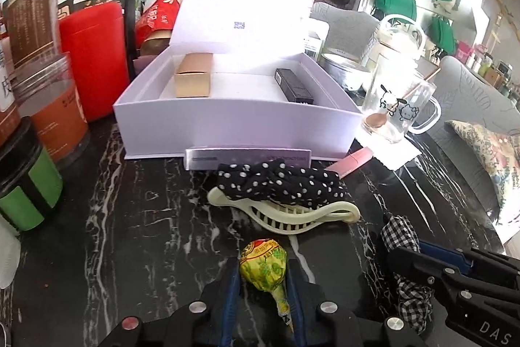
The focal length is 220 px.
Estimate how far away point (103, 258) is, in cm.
12.6
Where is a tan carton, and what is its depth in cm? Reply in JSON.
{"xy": [193, 74], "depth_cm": 23.1}
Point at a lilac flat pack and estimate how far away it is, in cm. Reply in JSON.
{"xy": [246, 158], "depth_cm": 15.0}
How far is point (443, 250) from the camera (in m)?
0.123
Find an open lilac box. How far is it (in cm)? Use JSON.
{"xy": [232, 124], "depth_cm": 17.4}
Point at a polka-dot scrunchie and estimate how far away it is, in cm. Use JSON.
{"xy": [280, 180], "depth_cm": 12.9}
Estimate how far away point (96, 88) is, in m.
0.185
